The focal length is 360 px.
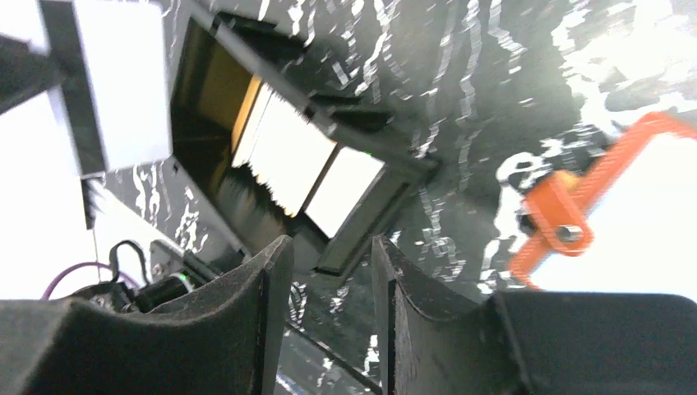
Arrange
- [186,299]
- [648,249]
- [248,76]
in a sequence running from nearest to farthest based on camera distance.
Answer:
[186,299] < [648,249] < [248,76]

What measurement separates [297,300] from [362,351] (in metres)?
0.08

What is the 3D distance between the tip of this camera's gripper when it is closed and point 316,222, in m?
0.12

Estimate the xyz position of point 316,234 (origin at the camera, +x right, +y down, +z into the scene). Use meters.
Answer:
(-0.025, 0.025, 0.268)

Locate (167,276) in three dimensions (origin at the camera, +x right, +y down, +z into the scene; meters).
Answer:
(-0.245, 0.101, 0.478)

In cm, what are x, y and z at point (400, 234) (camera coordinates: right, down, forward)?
(3.7, 2.4, 25.7)

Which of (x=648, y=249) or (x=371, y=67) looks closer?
(x=648, y=249)

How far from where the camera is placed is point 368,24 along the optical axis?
23.8 centimetres

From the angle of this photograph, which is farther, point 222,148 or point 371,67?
point 222,148

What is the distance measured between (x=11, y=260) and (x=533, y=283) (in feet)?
2.37

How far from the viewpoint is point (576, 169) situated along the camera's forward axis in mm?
185

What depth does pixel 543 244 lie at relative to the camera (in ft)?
0.62

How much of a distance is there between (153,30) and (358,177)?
0.14m

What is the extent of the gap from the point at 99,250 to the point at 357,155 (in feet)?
2.00

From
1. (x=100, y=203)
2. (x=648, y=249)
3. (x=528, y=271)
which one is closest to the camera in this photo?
(x=648, y=249)

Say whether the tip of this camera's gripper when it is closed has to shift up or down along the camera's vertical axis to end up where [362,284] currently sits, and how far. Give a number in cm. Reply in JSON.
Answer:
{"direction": "down", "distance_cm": 4.9}

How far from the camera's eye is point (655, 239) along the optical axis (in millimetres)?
162

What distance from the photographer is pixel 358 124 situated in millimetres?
207

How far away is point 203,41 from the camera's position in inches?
9.41

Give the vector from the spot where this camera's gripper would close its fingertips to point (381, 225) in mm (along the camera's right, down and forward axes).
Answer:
(29, -2, 79)

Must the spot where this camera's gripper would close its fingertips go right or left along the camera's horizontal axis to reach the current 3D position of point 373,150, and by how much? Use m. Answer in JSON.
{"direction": "right", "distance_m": 0.021}

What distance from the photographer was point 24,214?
54.1 centimetres

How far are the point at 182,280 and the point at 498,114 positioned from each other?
1.292ft

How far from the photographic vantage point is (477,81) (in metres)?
0.20

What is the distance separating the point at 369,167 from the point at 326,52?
0.10 m

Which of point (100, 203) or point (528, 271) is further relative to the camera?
point (100, 203)

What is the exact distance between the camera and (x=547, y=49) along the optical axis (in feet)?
0.60
